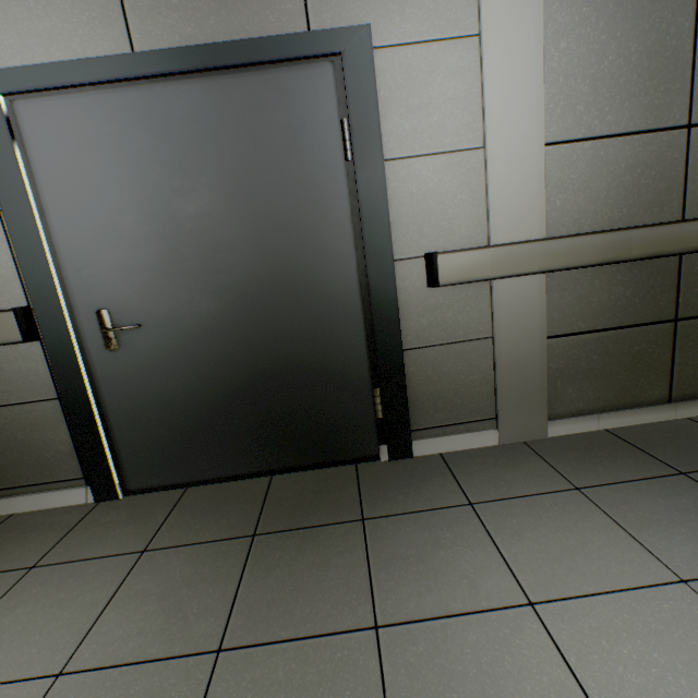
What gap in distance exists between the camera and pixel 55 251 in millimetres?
1746

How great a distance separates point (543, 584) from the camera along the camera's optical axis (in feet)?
3.86

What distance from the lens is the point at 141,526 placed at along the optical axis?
5.77 ft

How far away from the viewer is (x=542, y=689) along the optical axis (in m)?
0.90

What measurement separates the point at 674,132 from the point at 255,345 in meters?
2.43

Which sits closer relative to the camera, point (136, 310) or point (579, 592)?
point (579, 592)

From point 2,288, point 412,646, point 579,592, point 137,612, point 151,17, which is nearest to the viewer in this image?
point 412,646

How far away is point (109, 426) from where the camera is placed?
1946 mm

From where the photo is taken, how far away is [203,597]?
1301 millimetres

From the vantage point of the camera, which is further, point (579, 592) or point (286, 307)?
point (286, 307)

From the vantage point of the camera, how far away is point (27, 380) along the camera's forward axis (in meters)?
1.89

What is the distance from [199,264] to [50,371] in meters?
1.02

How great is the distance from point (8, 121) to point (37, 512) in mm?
2040

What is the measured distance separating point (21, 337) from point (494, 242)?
250cm

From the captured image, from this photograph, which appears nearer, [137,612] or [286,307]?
[137,612]

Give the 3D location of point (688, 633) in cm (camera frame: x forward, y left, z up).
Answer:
(98, -95, -80)

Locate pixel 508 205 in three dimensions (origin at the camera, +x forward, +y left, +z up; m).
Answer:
(1.79, -0.82, 0.74)

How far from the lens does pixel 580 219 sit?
1.85 m

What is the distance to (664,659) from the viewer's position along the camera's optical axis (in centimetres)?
93

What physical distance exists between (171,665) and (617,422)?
2.44 metres

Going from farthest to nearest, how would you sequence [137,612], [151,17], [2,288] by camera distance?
[2,288] → [151,17] → [137,612]

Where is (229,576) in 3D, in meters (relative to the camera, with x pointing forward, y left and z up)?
(1.38, 0.47, -0.90)

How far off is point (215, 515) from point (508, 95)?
8.29 feet
